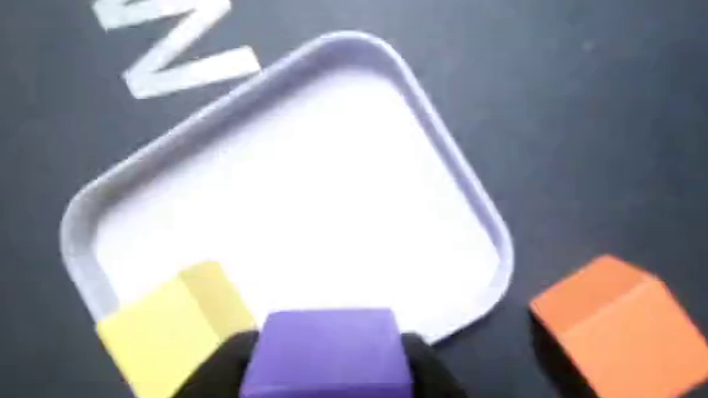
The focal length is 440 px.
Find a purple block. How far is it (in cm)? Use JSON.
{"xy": [324, 394], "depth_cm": 7.8}
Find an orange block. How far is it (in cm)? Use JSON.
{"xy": [626, 333], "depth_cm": 11.2}
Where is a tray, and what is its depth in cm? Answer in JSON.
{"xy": [322, 179], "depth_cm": 14.7}
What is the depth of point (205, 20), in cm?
14.6
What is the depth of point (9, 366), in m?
0.157
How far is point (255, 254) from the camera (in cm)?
14.9
